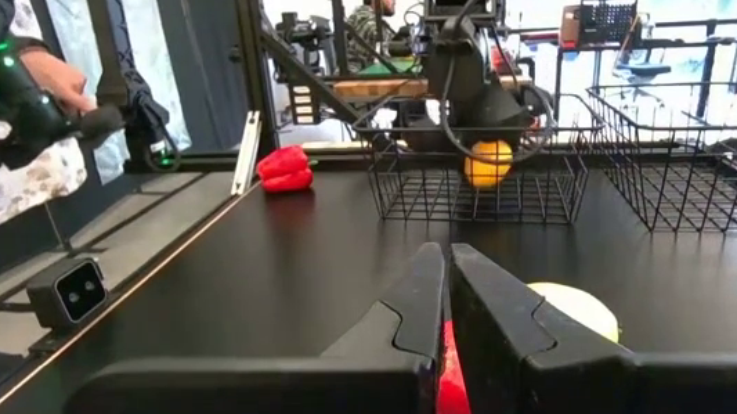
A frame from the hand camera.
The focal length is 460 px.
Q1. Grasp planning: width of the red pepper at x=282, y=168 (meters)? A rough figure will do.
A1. 0.07 meters.

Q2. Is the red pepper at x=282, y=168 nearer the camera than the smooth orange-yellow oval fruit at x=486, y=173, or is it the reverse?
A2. The smooth orange-yellow oval fruit.

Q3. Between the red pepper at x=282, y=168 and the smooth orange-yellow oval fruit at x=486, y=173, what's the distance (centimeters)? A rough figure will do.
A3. 30 centimeters.

